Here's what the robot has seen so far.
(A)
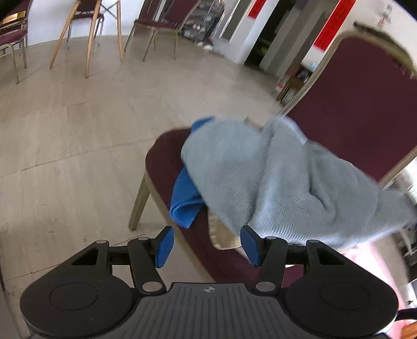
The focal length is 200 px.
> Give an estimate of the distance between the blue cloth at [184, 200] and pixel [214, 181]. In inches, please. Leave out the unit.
1.7
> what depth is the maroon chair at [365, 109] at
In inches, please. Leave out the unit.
14.3
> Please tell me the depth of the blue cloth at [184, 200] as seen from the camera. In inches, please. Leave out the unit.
9.6
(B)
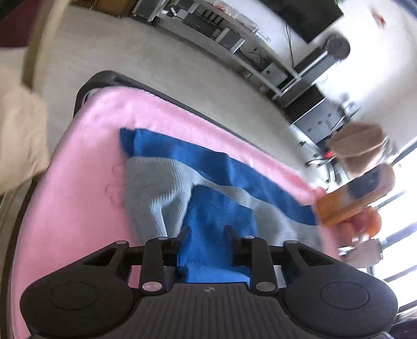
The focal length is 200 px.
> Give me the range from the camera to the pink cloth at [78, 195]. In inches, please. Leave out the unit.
6.2
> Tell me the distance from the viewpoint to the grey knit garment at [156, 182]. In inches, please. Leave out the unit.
7.5
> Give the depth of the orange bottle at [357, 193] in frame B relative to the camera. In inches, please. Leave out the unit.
15.8
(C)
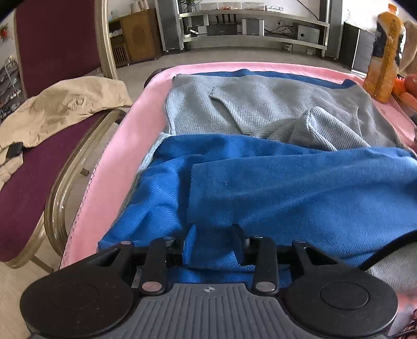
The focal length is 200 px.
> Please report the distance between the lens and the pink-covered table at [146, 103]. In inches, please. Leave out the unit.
13.2
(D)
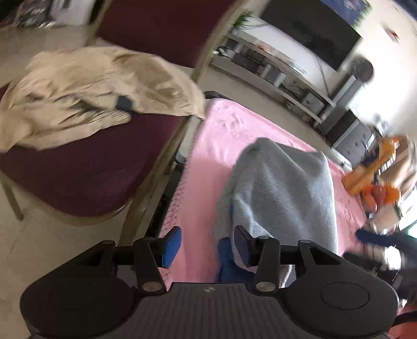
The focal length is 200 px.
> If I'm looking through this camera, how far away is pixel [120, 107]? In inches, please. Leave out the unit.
8.8
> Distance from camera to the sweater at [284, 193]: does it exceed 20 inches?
No.
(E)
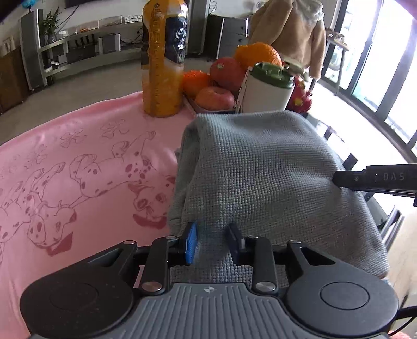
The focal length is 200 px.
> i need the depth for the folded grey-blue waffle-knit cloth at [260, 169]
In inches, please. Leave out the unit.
6.4
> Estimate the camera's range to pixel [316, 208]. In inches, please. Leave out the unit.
6.1
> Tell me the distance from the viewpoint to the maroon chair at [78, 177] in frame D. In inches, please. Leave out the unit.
6.8
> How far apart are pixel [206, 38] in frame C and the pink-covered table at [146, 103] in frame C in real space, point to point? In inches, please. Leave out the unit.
80.5
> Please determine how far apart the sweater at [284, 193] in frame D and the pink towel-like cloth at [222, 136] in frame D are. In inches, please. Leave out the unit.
9.8
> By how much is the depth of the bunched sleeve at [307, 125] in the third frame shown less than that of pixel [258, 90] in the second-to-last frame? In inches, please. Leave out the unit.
79.1
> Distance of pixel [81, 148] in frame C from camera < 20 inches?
Yes.
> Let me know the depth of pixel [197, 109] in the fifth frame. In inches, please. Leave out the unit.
14.4
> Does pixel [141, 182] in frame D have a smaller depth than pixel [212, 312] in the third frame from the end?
No.
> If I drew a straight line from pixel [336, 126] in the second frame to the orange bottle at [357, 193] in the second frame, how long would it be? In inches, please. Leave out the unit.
84.1
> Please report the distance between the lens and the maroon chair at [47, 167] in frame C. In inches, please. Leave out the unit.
7.7
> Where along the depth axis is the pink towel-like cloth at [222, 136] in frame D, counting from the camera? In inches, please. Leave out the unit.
17.1
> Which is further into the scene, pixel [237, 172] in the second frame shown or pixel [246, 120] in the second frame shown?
pixel [246, 120] in the second frame shown
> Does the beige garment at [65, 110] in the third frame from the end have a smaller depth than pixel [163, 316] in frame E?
No.
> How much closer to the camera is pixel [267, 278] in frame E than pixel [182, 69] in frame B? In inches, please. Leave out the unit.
46.9
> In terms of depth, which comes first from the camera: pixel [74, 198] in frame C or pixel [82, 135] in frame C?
pixel [74, 198] in frame C
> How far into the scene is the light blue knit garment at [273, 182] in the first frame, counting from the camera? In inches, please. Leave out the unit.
9.4
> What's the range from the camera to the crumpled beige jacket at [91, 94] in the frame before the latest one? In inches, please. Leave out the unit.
7.4
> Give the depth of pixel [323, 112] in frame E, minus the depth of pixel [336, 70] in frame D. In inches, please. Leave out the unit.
-12.4
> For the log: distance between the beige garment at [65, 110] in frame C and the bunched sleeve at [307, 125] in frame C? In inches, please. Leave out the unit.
14.4
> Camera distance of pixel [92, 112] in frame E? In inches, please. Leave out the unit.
14.4
